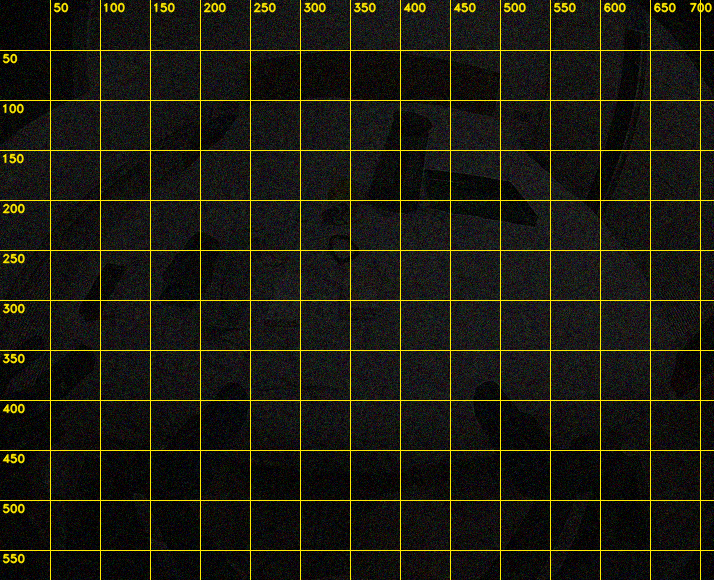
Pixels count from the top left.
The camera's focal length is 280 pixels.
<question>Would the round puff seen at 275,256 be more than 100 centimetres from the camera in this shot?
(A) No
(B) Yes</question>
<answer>A</answer>
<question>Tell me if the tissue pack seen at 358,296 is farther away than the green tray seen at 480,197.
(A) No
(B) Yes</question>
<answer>A</answer>
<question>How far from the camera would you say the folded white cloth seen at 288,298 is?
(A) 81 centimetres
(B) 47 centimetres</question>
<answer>B</answer>
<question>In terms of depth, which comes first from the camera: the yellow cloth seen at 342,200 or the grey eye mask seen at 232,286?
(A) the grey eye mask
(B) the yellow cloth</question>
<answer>A</answer>
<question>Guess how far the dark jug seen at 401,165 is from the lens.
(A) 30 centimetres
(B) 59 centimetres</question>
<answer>B</answer>
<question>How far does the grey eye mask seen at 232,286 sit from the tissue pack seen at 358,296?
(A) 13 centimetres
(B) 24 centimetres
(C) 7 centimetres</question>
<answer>B</answer>
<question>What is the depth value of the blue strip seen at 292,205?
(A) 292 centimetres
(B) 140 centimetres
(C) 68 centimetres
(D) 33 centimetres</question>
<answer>C</answer>
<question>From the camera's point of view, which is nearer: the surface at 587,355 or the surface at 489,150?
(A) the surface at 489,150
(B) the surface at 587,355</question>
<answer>B</answer>
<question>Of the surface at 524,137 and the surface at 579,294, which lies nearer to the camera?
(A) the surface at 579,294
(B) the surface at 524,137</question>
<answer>A</answer>
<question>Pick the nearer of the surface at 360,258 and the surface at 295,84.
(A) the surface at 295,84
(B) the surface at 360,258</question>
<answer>B</answer>
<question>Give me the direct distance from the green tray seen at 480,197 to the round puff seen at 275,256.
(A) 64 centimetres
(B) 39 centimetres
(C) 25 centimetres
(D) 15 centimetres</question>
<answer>A</answer>
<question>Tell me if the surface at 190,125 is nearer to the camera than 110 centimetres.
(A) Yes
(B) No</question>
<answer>B</answer>
